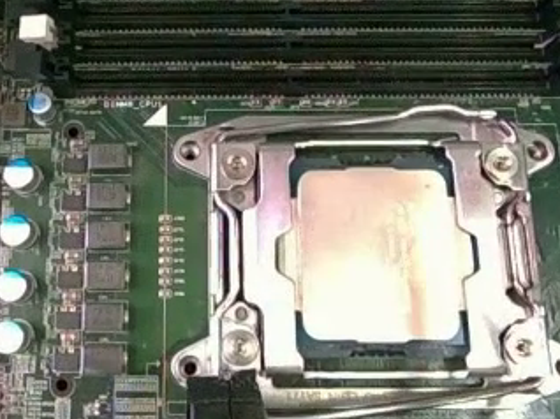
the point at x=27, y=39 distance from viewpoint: 17.1 centimeters
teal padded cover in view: Nope
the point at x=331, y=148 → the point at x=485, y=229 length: 4.3 centimeters
